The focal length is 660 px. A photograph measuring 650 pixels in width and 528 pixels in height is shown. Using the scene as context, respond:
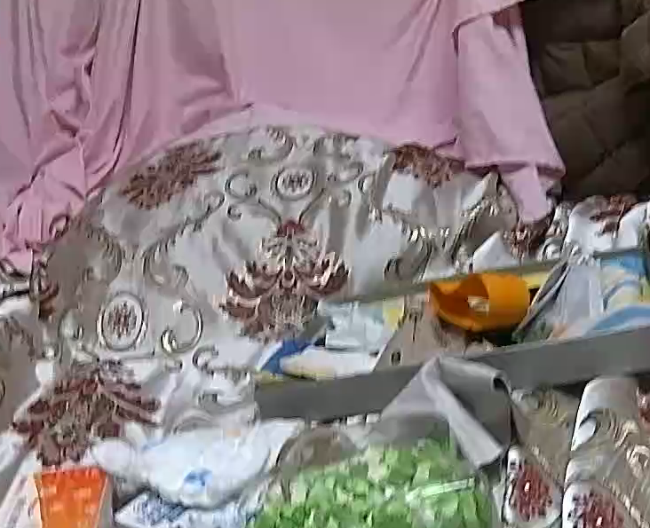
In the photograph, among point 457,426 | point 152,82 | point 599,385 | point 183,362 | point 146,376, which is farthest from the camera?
point 152,82

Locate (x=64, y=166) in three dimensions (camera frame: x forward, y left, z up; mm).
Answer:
(1193, 502, 203)

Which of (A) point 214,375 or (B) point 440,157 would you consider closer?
(A) point 214,375

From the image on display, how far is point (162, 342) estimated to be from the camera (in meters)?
0.73

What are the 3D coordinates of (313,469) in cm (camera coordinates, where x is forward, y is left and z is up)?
(37.2, 0.9, -11.9)

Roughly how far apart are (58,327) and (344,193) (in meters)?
0.39

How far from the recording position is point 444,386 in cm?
40.7

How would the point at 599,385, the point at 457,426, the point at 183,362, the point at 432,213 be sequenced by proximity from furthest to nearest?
the point at 432,213, the point at 183,362, the point at 599,385, the point at 457,426

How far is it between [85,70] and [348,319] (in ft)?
3.09

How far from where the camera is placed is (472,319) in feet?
1.72

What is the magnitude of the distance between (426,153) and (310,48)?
1.339 feet

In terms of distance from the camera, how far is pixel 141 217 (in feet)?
2.84

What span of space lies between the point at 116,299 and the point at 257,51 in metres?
0.63

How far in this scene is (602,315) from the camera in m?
0.46

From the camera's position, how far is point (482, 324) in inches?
20.12

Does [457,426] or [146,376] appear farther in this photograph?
[146,376]

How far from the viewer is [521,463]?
37.2 cm

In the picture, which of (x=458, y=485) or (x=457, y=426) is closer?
(x=458, y=485)

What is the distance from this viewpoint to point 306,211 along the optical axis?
32.99 inches

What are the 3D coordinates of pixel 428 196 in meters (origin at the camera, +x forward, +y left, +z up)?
(0.837, -0.130, 0.088)

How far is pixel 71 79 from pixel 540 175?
951mm

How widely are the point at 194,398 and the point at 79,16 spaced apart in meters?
1.00

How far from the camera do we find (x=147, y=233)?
0.84 metres
